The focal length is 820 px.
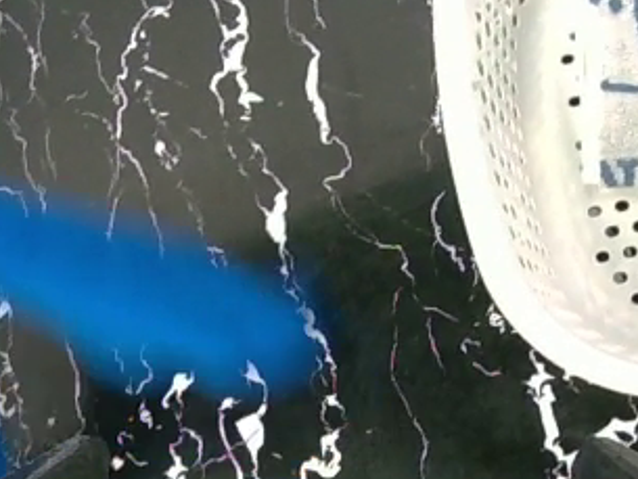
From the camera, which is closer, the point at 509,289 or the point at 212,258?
the point at 509,289

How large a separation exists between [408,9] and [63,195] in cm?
21.8

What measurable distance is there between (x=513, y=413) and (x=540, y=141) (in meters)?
0.126

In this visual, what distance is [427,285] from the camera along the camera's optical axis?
0.395 metres

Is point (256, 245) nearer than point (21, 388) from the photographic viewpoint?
Yes

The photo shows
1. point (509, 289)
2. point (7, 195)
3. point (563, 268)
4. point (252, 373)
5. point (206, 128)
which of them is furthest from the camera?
point (7, 195)

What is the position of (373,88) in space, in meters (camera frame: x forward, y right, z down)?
(0.429, 0.028, -0.075)

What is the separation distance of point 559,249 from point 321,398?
0.440 feet

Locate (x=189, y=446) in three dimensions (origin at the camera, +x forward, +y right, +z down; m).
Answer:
(0.418, -0.067, 0.107)

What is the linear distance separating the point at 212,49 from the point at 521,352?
237 mm

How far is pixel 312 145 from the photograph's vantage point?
0.433m

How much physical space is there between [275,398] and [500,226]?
162 millimetres

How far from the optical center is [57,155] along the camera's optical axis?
489mm

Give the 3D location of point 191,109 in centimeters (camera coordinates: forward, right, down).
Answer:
(46.4, -6.9, -6.9)

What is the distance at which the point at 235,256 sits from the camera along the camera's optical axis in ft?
1.425

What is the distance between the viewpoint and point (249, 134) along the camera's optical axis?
448 mm

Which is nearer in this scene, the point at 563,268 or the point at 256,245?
the point at 563,268

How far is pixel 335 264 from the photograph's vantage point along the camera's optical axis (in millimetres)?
414

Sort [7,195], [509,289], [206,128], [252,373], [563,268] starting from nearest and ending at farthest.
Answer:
[509,289]
[563,268]
[252,373]
[206,128]
[7,195]

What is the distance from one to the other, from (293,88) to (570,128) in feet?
0.477

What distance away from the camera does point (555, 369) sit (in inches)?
14.34

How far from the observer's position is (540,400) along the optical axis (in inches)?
14.30

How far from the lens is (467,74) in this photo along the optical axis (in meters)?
0.322
